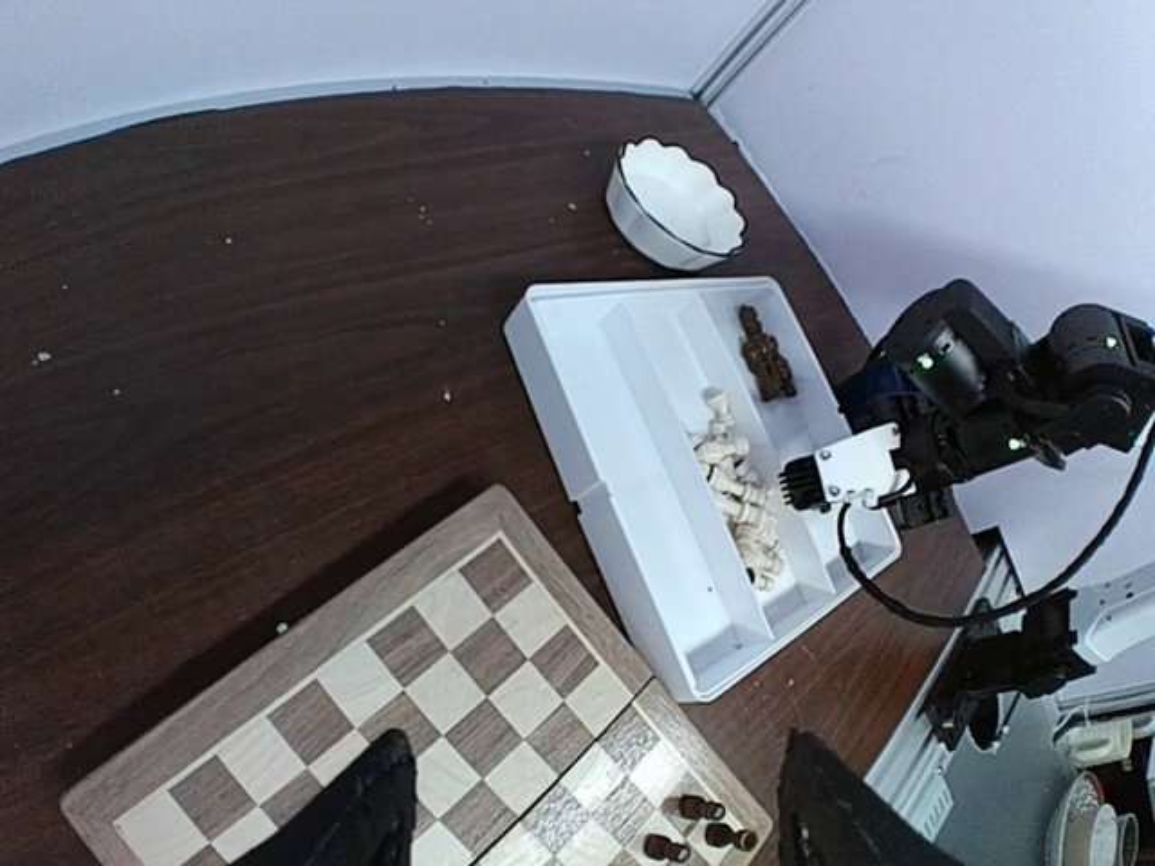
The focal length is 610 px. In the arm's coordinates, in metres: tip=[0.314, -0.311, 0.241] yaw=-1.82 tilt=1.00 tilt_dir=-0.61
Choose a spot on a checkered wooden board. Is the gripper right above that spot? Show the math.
Checkered wooden board: at (518, 695)
Where the gripper would land: (380, 735)
Gap right in the picture ≈ 0.066 m
Gap up in the picture ≈ 0.027 m
Picture right, in the arm's axes = (cos(yaw), sin(yaw)) = (cos(-1.82), sin(-1.82)) = (-0.247, -0.969)
Picture up, in the arm's axes = (-sin(yaw), cos(yaw)) = (0.969, -0.247)
Move = gap right * picture right + gap up * picture up = 0.066 * (-0.247, -0.969) + 0.027 * (0.969, -0.247) = (0.010, -0.071) m
Target = tip + move = (0.314, -0.311) + (0.010, -0.071) = (0.324, -0.382) m
Length of the move = sqrt(0.010^2 + (-0.071)^2) = 0.072 m
Lined up (within 0.02 m)? 0.072 >= 0.02, so no
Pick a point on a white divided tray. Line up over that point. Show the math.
White divided tray: at (619, 359)
Where the gripper would land: (380, 735)
Gap right in the picture ≈ 0.134 m
Gap up in the picture ≈ 0.264 m
Picture right, in the arm's axes = (cos(yaw), sin(yaw)) = (cos(-1.82), sin(-1.82)) = (-0.247, -0.969)
Picture up, in the arm's axes = (-sin(yaw), cos(yaw)) = (0.969, -0.247)
Move = gap right * picture right + gap up * picture up = 0.134 * (-0.247, -0.969) + 0.264 * (0.969, -0.247) = (0.223, -0.195) m
Target = tip + move = (0.314, -0.311) + (0.223, -0.195) = (0.537, -0.506) m
Length of the move = sqrt(0.223^2 + (-0.195)^2) = 0.296 m
Lined up before the move (within 0.02 m)? 0.296 >= 0.02, so no
